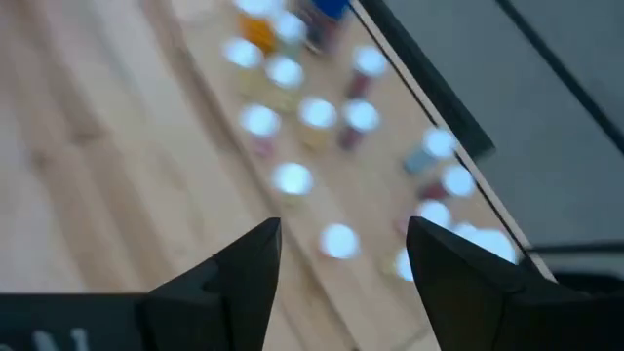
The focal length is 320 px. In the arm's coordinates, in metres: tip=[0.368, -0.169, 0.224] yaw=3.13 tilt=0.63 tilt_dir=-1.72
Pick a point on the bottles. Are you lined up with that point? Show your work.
Bottles: pixel (312, 117)
Spot straight below the gripper: (306, 252)
Gap right in the image ≈ -0.001 m
Gap up in the image ≈ 0.106 m
Image right, in the arm's axes = (cos(yaw), sin(yaw)) = (cos(3.13), sin(3.13)) = (-1.000, 0.012)
Image up, in the arm's axes = (-sin(yaw), cos(yaw)) = (-0.012, -1.000)
Move = gap right × image right + gap up × image up = -0.001 × (-1.000, 0.012) + 0.106 × (-0.012, -1.000) = (0.000, -0.106) m
New position = tip + move = (0.368, -0.169) + (0.000, -0.106) = (0.368, -0.275) m
Length of the move = √(0.000² + (-0.106)²) = 0.106 m
Lined up (within 0.02 m)? 0.106 ≥ 0.02, so no
